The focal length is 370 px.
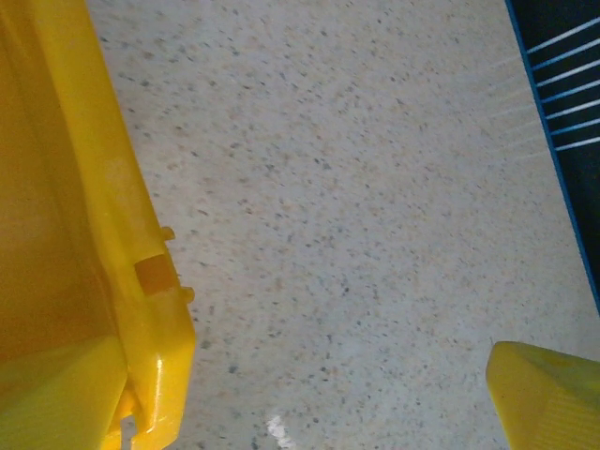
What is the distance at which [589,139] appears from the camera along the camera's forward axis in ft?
1.241

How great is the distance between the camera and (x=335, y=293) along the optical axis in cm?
19.8

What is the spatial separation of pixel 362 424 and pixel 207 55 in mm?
206

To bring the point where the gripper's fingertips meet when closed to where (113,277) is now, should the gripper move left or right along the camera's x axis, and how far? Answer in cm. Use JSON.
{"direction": "left", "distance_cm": 4.5}

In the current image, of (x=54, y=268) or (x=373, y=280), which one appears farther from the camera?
(x=373, y=280)

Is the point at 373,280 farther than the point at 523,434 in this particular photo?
Yes

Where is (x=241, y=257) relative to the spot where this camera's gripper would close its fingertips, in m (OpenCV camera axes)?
(-0.028, -0.019, 0.076)

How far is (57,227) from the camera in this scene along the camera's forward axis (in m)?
0.126

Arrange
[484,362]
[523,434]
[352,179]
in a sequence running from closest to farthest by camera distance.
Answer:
[523,434], [352,179], [484,362]

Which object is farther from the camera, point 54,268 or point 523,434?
point 54,268

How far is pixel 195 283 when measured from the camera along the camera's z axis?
156mm

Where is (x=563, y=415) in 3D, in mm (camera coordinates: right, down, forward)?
(49, 35, 67)

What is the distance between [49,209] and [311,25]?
166 millimetres

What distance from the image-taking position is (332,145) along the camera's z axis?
20.8 centimetres

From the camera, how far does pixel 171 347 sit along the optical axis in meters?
0.085

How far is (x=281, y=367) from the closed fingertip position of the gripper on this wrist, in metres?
0.090

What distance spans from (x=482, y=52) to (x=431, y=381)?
0.913 ft

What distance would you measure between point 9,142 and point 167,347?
0.095 meters

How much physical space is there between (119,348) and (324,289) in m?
0.118

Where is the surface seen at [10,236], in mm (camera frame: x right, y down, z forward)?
(-96, 4, 120)

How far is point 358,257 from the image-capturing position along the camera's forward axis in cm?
21.1

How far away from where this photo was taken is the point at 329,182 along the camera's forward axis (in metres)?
0.204

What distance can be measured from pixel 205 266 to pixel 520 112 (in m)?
0.342

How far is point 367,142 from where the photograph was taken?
0.224 metres

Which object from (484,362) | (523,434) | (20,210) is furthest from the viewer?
(484,362)

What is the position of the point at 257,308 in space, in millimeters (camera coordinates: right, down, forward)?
(-20, 39, 171)

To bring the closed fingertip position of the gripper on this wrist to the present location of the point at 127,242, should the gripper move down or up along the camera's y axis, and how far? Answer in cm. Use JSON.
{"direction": "up", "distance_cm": 3.0}
